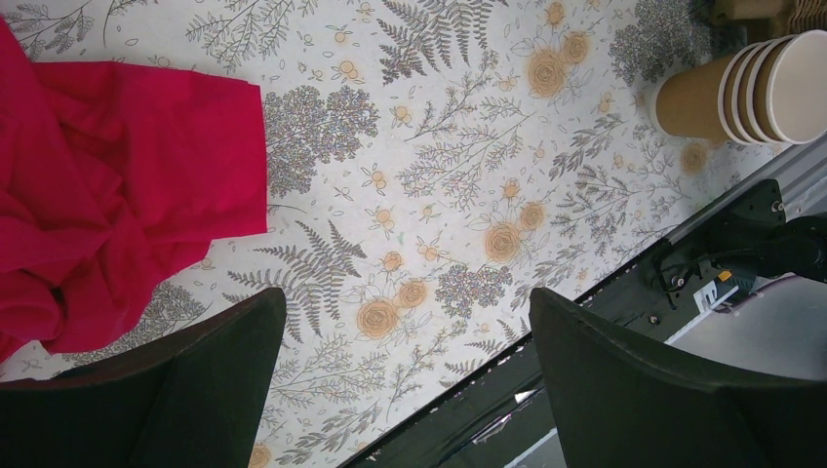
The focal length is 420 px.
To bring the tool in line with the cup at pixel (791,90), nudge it right.
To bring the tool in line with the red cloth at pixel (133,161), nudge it left.
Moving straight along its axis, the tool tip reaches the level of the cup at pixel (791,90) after 9 inches.
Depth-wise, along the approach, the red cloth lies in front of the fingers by 6 inches.
